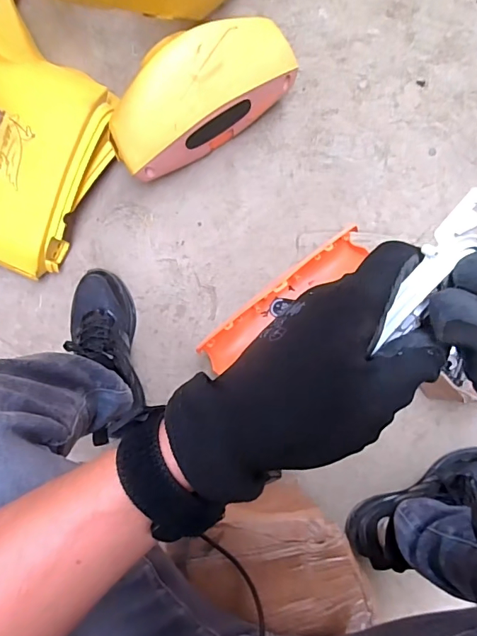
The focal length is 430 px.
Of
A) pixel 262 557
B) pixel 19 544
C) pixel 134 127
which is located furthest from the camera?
pixel 134 127

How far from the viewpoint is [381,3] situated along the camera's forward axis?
759 millimetres

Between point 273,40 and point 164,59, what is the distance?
16.9 cm

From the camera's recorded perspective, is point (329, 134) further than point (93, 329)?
Yes

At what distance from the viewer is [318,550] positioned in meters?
0.491

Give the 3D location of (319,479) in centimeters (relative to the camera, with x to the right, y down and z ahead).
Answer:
(13.2, 26.4, 69.6)

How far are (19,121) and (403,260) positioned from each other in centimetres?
66.5

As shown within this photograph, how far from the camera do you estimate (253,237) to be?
73.3cm

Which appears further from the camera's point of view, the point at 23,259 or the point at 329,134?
the point at 329,134

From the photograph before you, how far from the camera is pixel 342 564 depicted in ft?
1.622

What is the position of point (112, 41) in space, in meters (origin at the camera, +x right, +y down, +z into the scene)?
(-0.219, -0.482, 0.745)

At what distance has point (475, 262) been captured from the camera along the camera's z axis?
0.191 metres

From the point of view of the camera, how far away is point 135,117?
0.607m

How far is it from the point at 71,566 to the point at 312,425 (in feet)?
0.388

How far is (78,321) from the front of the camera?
0.677 metres

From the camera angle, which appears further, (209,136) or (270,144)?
(270,144)

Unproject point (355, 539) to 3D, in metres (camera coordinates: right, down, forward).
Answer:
(0.177, 0.335, 0.645)

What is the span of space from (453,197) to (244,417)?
0.699 m

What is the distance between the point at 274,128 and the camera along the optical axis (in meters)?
0.744

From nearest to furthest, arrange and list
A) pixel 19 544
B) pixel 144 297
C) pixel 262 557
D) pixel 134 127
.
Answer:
pixel 19 544
pixel 262 557
pixel 134 127
pixel 144 297

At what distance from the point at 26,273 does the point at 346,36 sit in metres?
0.684

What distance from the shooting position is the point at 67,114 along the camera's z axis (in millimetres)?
661

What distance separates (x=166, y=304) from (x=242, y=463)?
22.46 inches
